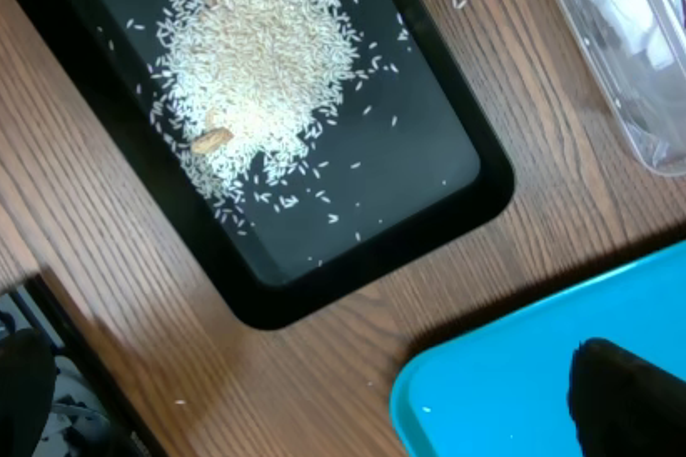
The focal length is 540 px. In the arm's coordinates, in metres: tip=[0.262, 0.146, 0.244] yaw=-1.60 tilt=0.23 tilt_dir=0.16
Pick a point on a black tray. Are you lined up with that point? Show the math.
Black tray: pixel (429, 189)
Going straight down, the gripper lands at: (331, 130)
Error right in the image ≈ 0.064 m
Error up in the image ≈ -0.036 m
Image right, in the arm's axes = (cos(yaw), sin(yaw)) = (cos(-1.60), sin(-1.60)) = (-0.029, -1.000)
Image up, in the arm's axes = (-sin(yaw), cos(yaw)) = (1.000, -0.029)
Move = error right × image right + error up × image up = 0.064 × (-0.029, -1.000) + (-0.036) × (1.000, -0.029) = (-0.038, -0.063) m
New position = tip + move = (0.262, 0.146) + (-0.038, -0.063) = (0.224, 0.083) m
Distance to move = √((-0.038)² + (-0.063)²) = 0.074 m
Lined up (within 0.02 m)? 0.074 ≥ 0.02, so no
